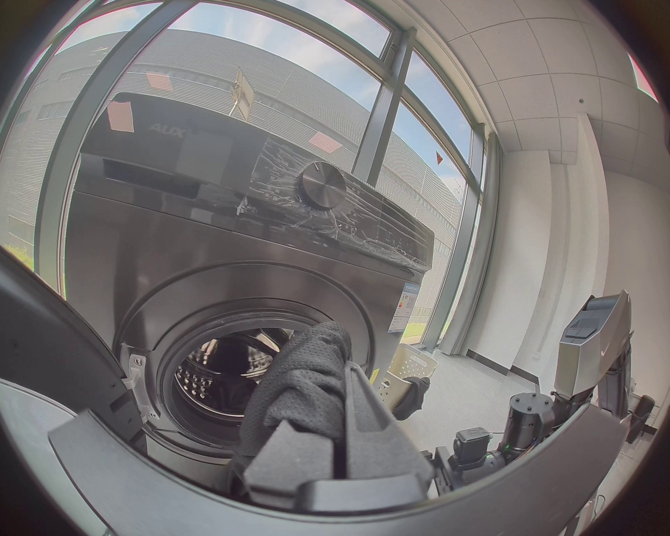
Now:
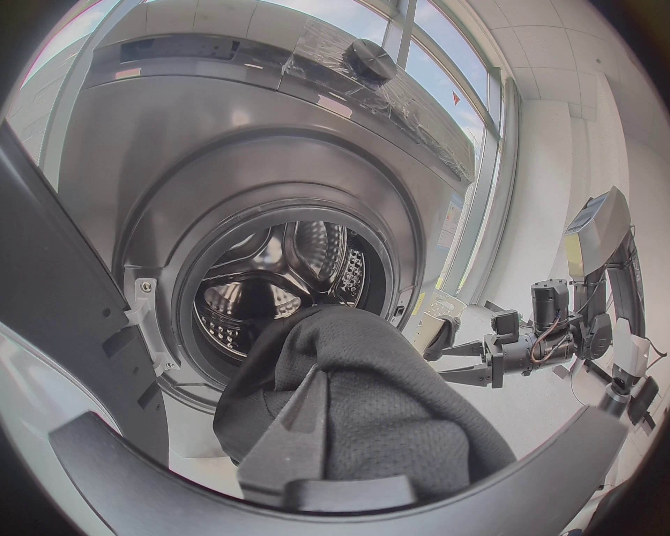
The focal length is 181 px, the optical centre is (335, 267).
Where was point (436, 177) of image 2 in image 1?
[386, 277]
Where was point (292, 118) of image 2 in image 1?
[248, 253]
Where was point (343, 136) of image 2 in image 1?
[292, 263]
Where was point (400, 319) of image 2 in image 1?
hidden
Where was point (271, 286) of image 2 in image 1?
[245, 345]
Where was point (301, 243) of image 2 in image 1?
hidden
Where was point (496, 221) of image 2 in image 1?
[475, 273]
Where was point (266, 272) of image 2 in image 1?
[240, 332]
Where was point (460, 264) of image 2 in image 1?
[440, 316]
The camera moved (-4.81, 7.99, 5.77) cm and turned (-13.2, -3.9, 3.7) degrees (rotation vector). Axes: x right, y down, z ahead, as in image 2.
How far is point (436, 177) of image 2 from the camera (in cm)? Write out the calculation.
Same point in image 1: (386, 277)
Lens distortion: too large to triangulate
Depth ≈ 24.2 cm
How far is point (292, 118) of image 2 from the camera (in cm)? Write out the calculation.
Same point in image 1: (248, 253)
Lens distortion: too large to triangulate
Depth ≈ 13.2 cm
